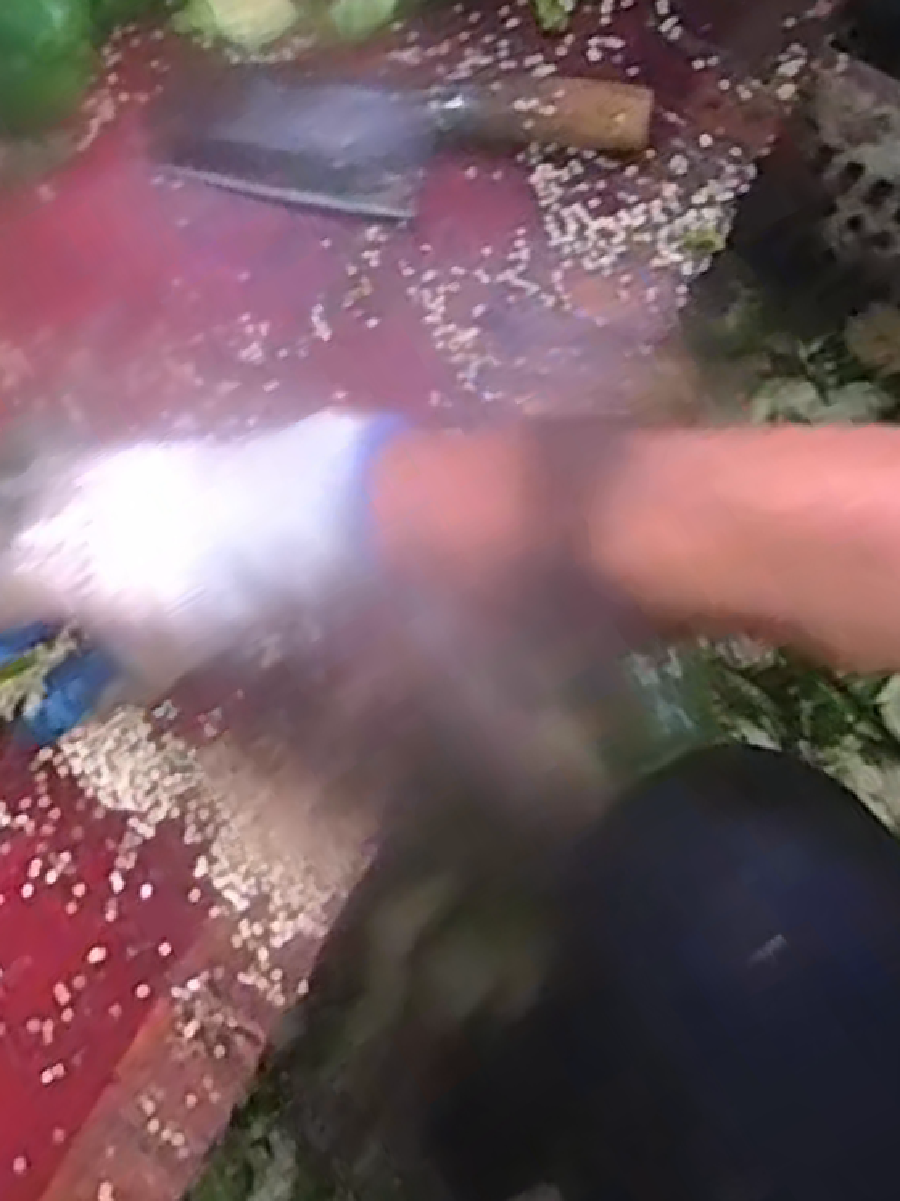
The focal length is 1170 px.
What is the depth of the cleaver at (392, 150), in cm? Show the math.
Edges: (155, 128), (648, 143)
Actual size ≈ 21.8 cm
Apparent size = sqrt((648 - 155)^2 + (143 - 128)^2) = 493 px
Distance = focal length * actual size / apparent size = 1170 * 21.8 / 493 = 51.7 cm
